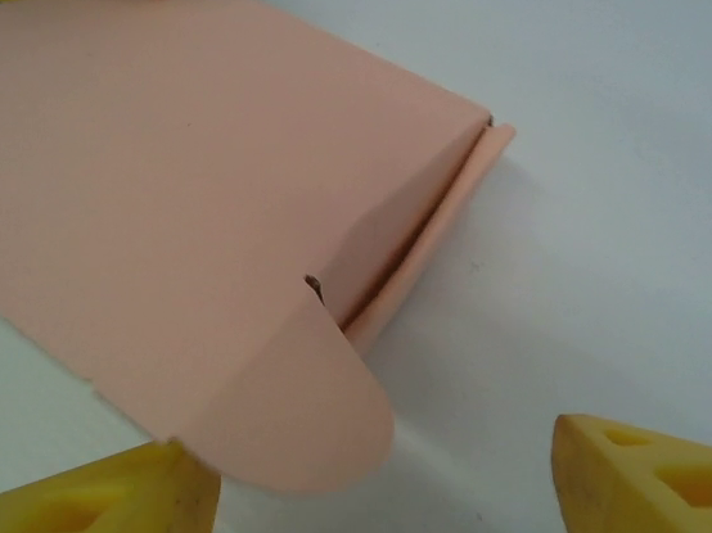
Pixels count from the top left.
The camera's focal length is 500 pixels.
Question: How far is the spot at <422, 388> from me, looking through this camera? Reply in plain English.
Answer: I'd estimate 162 millimeters.

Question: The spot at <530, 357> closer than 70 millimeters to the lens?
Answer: no

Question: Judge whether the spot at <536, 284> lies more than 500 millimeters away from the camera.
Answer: no

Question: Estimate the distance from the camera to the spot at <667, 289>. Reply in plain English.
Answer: 189 millimeters or so.

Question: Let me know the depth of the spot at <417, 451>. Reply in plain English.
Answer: 151 millimeters.

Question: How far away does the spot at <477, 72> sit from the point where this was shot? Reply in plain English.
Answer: Looks like 243 millimeters.

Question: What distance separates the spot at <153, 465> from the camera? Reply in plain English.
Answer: Close to 79 millimeters.

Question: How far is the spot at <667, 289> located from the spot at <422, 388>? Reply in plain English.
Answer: approx 106 millimeters

